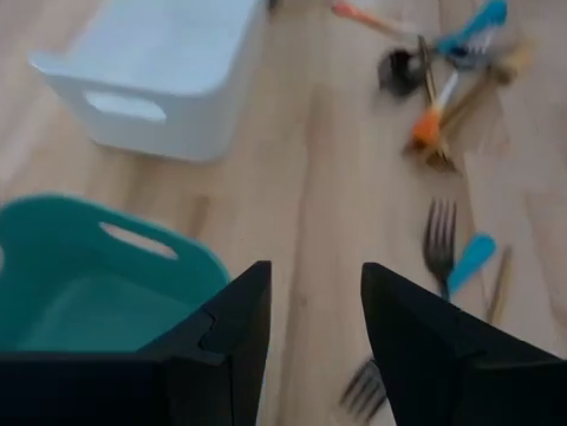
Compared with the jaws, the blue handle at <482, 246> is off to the right.
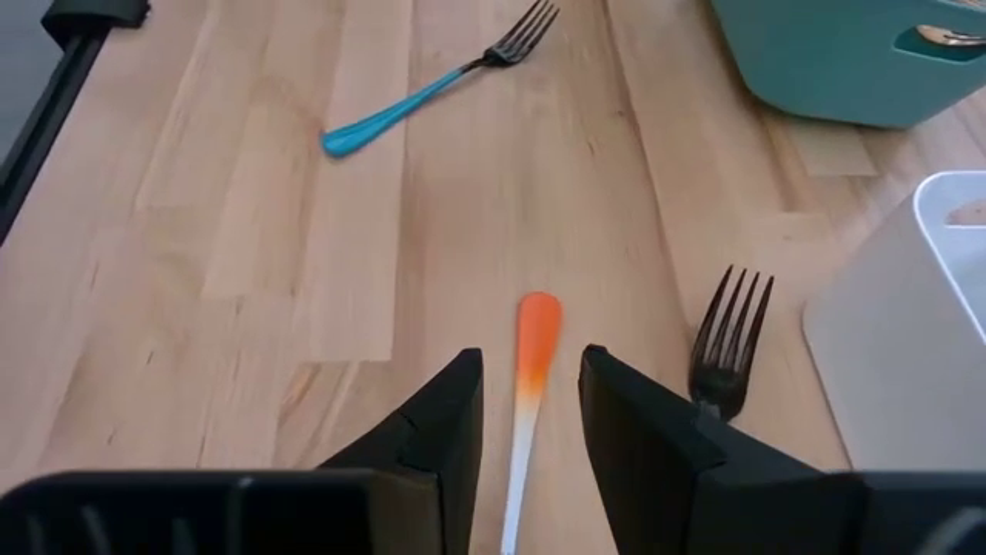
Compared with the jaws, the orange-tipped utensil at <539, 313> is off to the right.
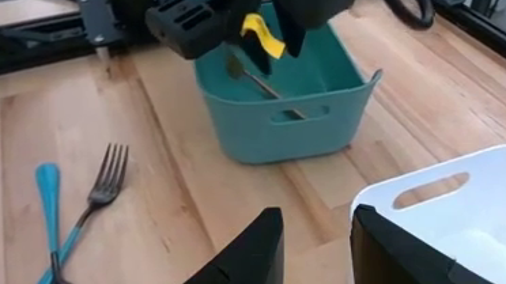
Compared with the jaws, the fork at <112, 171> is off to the left.
